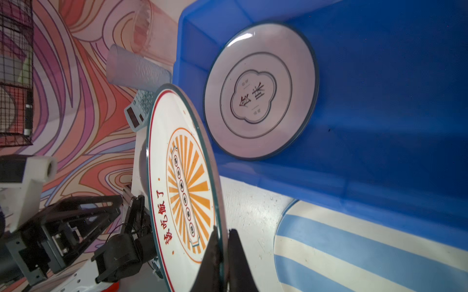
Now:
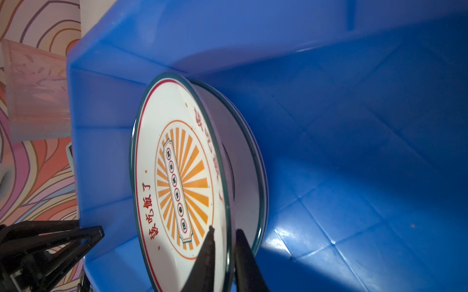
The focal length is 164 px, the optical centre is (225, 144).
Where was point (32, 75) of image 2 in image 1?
[158, 23]
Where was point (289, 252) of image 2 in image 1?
[328, 126]
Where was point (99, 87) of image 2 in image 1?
[195, 36]
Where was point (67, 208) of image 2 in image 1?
[114, 165]
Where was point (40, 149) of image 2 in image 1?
[103, 110]
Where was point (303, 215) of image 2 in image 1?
[339, 97]
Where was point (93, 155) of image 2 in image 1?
[187, 81]
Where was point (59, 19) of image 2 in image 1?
[131, 10]
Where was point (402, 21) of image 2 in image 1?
out of view
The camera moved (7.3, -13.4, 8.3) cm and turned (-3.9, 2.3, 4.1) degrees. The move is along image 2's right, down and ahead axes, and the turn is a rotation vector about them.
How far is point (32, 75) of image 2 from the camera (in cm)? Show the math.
Same point in image 1: (158, 23)
Lens distortion: small, but non-square pixels can throw off triangulation
Depth by eye ≈ 18.1 cm
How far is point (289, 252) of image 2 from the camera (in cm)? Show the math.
Same point in image 1: (328, 126)
Lens distortion: small, but non-square pixels can throw off triangulation
Depth by eye ≈ 13.8 cm
